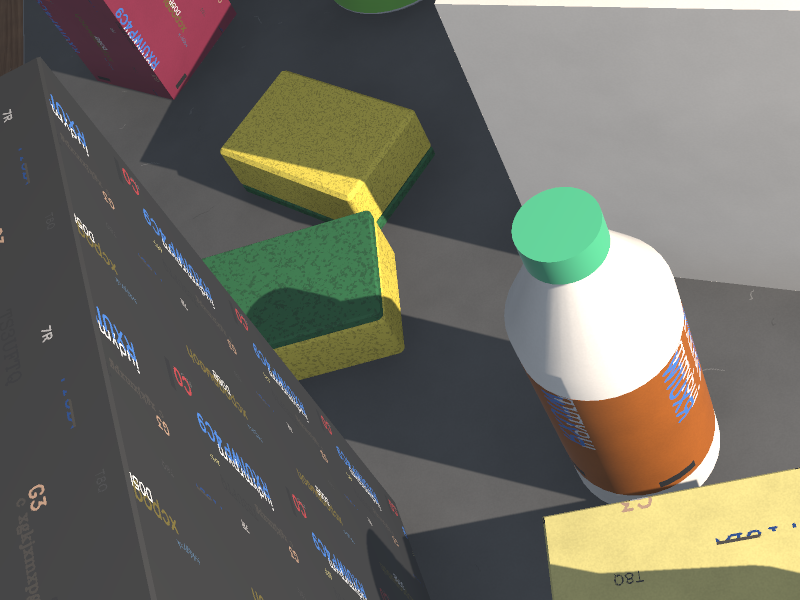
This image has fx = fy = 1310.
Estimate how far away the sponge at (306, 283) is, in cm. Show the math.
True size ≈ 6.9 cm
Endpoints: (291, 232), (332, 370)
Size in pixels = √((332 - 291)² + (370 - 232)²) = 144 px
Distance from the camera = focal length × true size / size in pixels = 1310 × 6.9 / 144 = 62.8 cm
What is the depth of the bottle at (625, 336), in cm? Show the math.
True size ≈ 5.9 cm
Endpoints: (524, 369), (685, 318)
Size in pixels = √((685 - 524)² + (369 - 318)²) = 169 px
Distance from the camera = focal length × true size / size in pixels = 1310 × 5.9 / 169 = 45.7 cm
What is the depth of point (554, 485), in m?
0.550
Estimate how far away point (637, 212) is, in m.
0.553
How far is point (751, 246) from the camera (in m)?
0.545
